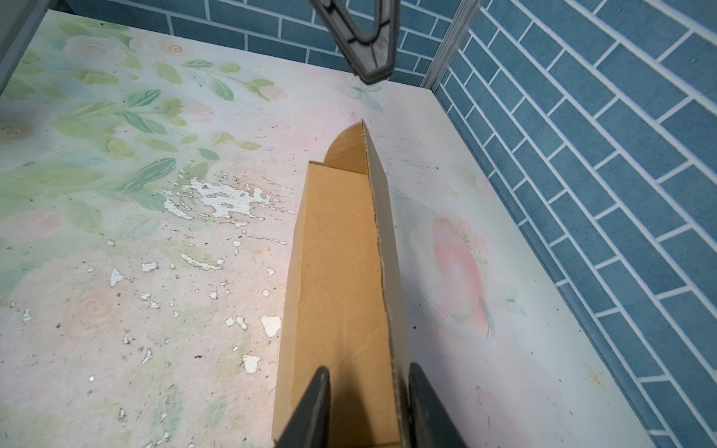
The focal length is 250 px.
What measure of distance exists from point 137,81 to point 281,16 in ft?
0.951

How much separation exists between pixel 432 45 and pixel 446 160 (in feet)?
1.055

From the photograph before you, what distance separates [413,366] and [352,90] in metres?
0.552

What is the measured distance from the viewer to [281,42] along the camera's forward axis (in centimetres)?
53.0

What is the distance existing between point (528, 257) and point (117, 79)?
2.223 ft

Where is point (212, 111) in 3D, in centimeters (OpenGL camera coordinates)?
(-22.4, 16.9, -37.1)

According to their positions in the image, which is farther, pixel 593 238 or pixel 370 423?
pixel 593 238

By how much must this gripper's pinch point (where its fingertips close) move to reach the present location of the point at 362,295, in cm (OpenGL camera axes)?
(0.0, 2.3, -2.6)

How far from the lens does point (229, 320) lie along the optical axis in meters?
0.243

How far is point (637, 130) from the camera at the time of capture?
1.185 ft

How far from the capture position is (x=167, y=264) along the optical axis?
24.9cm

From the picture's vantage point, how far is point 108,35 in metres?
0.375

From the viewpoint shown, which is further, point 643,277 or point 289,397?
point 643,277

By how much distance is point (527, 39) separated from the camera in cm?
48.5

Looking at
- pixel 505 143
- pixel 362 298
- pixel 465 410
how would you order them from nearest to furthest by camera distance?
pixel 362 298 → pixel 465 410 → pixel 505 143

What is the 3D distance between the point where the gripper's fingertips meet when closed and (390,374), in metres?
0.014

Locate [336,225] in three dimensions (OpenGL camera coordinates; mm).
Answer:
(-15, 4, -138)

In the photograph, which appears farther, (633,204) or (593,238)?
(593,238)

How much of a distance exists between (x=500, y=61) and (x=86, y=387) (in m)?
0.756

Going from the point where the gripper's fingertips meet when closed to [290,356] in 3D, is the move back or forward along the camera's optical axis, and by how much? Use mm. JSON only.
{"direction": "forward", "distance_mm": 19}

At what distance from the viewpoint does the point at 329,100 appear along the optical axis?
487 millimetres

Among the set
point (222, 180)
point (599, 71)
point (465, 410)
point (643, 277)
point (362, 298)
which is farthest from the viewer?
point (599, 71)

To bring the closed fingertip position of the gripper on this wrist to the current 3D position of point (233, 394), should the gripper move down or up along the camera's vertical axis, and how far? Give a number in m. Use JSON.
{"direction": "down", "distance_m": 0.078}

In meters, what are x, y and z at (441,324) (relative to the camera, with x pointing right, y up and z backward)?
(0.098, -0.108, -0.322)

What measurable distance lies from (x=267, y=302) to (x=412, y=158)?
0.356 meters

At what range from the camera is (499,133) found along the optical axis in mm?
550

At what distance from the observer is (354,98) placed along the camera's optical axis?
1.715 feet
